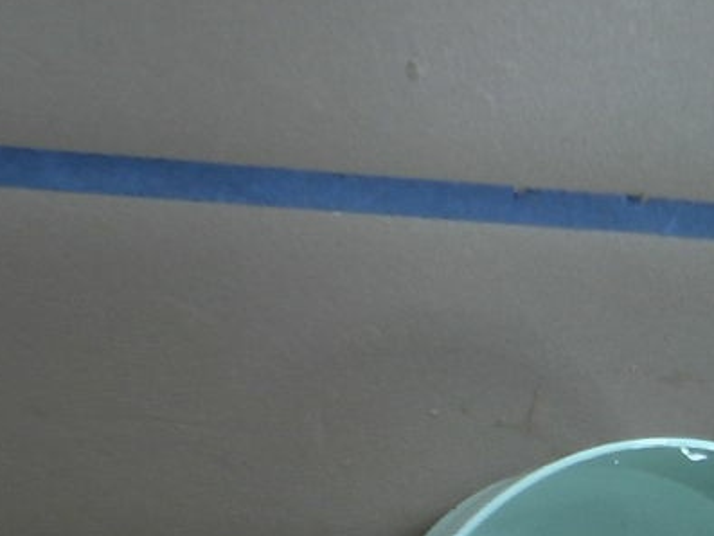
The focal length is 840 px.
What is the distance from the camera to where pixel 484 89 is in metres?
0.218

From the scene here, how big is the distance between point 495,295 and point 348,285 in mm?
37

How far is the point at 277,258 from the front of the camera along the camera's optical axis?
20.2cm

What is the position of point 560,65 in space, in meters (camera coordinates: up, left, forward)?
(0.051, -0.051, 0.223)

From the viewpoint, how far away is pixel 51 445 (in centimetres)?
18.4

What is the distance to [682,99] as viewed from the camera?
230 mm

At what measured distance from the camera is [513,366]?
0.690 feet

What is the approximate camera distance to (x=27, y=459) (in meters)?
0.183

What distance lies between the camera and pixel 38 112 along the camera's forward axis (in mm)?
194

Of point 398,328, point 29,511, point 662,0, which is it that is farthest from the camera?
point 662,0

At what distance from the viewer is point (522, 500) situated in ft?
0.639

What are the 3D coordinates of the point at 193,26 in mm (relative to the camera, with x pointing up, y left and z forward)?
(59, 40, 205)

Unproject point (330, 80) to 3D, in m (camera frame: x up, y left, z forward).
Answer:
(0.046, 0.007, 0.210)

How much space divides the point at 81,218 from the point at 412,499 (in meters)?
0.103

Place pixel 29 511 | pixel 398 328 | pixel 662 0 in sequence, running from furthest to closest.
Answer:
1. pixel 662 0
2. pixel 398 328
3. pixel 29 511

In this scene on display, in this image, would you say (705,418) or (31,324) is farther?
(705,418)

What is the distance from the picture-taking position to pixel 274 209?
203 mm

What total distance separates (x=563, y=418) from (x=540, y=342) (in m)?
0.020

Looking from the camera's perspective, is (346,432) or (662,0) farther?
(662,0)

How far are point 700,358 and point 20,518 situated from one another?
0.172 m

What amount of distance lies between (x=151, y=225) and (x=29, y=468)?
63 mm

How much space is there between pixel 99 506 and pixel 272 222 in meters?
0.078
